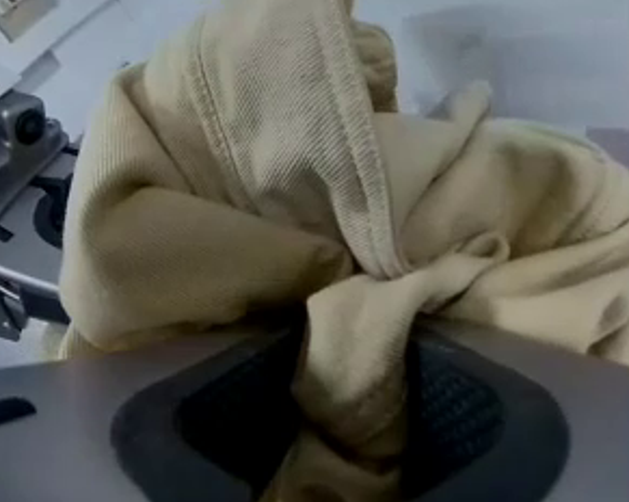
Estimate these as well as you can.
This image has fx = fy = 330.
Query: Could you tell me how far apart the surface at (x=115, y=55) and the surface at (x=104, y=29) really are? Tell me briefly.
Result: Approximately 0.2 meters.
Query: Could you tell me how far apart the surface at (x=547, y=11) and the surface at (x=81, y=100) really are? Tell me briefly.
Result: Approximately 2.8 meters.
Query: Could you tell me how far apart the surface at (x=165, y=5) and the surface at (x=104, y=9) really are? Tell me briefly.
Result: Approximately 0.6 meters.
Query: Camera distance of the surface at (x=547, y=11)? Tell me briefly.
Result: 0.3 meters or so.
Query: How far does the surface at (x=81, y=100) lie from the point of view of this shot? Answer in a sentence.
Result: The surface at (x=81, y=100) sits about 2.0 meters away.
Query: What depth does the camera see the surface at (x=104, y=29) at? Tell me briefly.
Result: About 1.9 meters from the camera.
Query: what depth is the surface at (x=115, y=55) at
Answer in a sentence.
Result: The depth is 2.0 meters.
